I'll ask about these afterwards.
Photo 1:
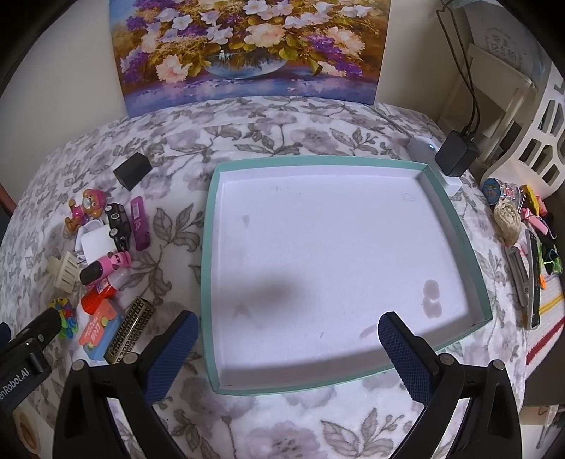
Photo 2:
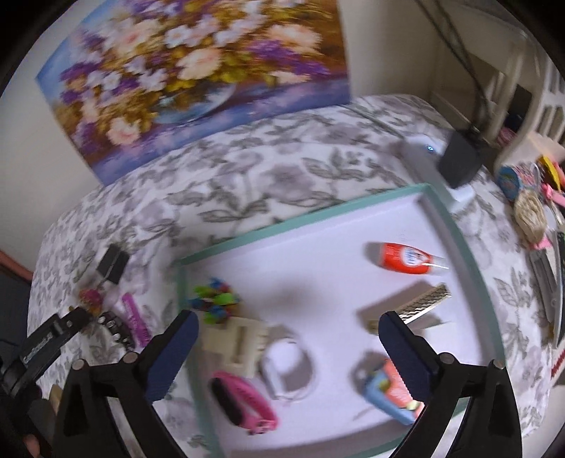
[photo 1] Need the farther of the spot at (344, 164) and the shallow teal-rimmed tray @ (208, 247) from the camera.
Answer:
The spot at (344, 164)
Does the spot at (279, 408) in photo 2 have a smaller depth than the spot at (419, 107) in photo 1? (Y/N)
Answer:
Y
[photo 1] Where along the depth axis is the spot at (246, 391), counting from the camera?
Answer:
134 mm
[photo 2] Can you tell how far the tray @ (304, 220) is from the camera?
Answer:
210 mm
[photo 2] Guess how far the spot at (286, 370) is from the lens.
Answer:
174 mm
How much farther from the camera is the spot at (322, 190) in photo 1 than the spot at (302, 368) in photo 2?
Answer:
76 mm
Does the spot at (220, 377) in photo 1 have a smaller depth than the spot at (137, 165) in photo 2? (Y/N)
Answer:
Y
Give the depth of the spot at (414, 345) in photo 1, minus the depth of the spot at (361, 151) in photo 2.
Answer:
-191 mm
